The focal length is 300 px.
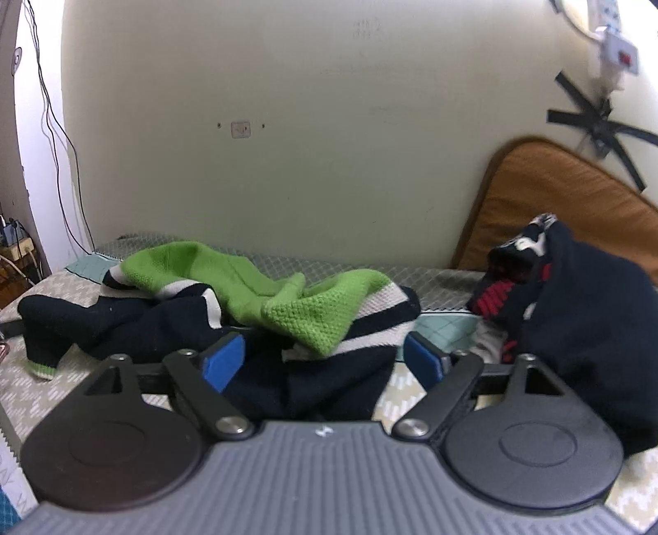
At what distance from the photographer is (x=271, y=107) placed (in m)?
0.477

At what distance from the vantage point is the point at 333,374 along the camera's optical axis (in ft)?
0.682

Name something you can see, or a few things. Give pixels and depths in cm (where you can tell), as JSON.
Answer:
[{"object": "beige zigzag-patterned cover", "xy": [25, 395]}, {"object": "brown cushion", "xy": [547, 194], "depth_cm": 34.0}, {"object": "green cuff", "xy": [41, 368]}, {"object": "crumpled navy sweater", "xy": [136, 329], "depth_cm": 26.4}]

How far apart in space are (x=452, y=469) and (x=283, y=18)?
57.9cm

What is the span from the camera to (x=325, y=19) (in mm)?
377

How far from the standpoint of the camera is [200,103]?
489mm

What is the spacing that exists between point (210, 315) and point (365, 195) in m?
0.332

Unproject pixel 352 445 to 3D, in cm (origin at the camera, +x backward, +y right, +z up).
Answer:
(-5.2, 0.6, -3.5)

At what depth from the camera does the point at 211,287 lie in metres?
0.317

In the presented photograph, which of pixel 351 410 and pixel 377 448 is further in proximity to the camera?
pixel 351 410

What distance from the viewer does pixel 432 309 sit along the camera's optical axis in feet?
1.048

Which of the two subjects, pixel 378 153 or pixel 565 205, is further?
pixel 378 153

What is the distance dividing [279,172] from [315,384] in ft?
1.370

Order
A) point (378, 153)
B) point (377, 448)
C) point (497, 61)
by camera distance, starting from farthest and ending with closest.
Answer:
1. point (378, 153)
2. point (497, 61)
3. point (377, 448)

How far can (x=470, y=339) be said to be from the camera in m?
0.268

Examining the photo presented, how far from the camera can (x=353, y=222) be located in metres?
0.530

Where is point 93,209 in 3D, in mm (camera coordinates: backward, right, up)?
(-675, -641, 159)

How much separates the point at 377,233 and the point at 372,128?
0.180m
